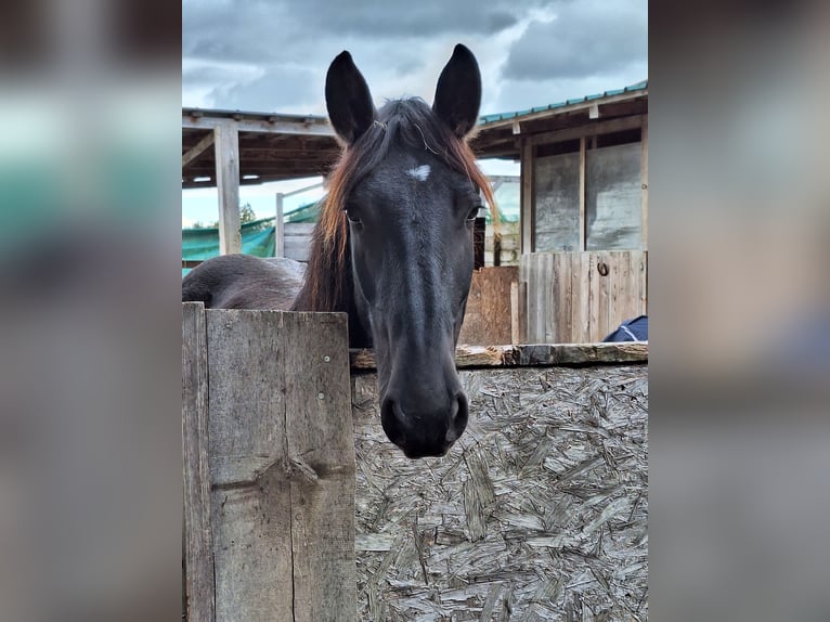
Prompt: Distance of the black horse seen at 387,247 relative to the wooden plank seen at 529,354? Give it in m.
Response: 0.32

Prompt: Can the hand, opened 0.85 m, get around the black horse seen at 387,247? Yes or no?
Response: yes

